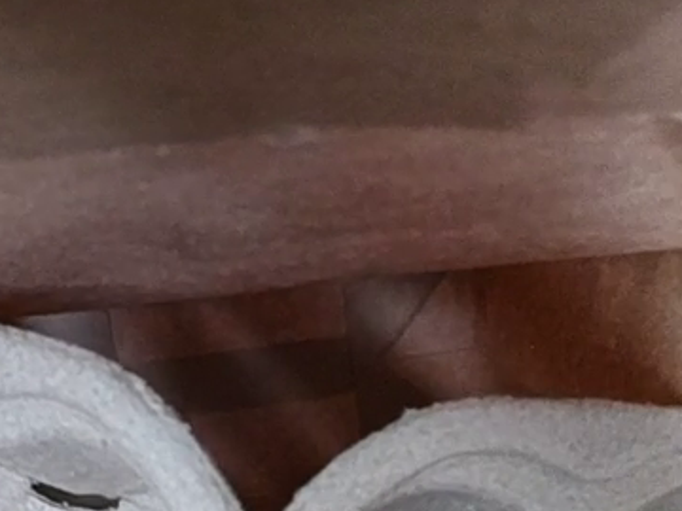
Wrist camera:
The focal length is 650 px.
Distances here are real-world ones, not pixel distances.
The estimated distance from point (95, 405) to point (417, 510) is 0.047 m.
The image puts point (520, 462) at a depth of 0.088 m.
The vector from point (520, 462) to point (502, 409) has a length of 0.008 m.
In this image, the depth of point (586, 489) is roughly 0.091 m.
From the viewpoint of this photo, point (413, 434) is 0.084 m away.
